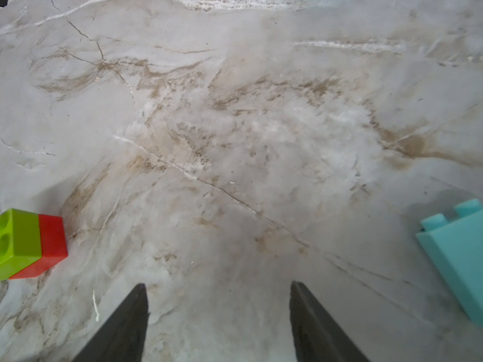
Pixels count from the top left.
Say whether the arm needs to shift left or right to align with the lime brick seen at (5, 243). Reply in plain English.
Should be left.

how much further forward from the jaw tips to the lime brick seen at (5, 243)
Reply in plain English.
0.045 m forward.

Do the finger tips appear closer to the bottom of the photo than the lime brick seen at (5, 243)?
Yes.

